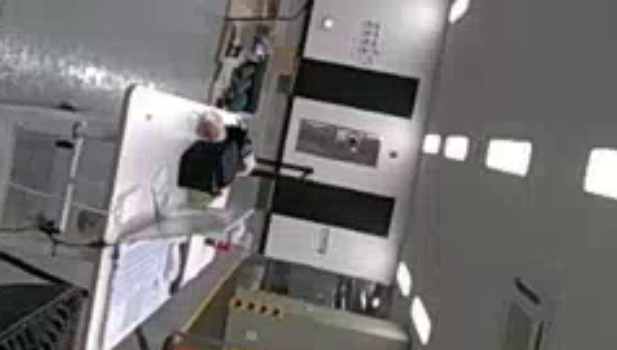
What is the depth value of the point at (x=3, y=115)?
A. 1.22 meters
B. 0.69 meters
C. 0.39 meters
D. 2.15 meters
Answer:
A.
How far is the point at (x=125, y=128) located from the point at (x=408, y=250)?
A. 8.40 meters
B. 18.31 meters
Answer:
A.
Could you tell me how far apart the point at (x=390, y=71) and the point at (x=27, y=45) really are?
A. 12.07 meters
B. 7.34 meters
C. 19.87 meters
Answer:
B.
